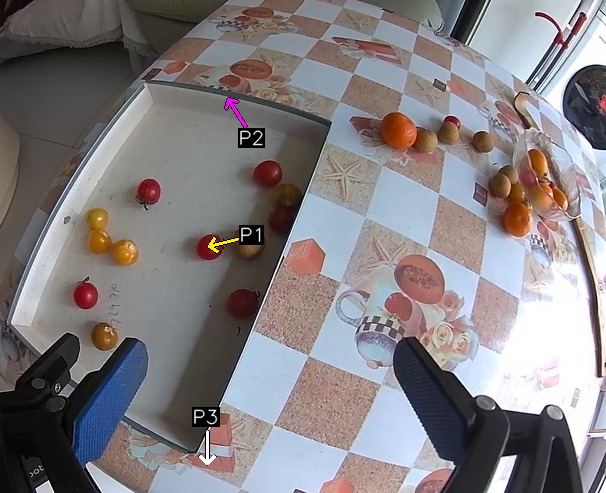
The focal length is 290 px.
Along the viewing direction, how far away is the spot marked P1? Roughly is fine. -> Looks like 21cm.
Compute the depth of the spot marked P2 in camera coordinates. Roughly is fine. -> The depth is 26cm.
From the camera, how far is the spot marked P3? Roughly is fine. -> Approximately 18cm.
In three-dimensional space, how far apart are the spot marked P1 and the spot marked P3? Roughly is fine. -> About 18cm.
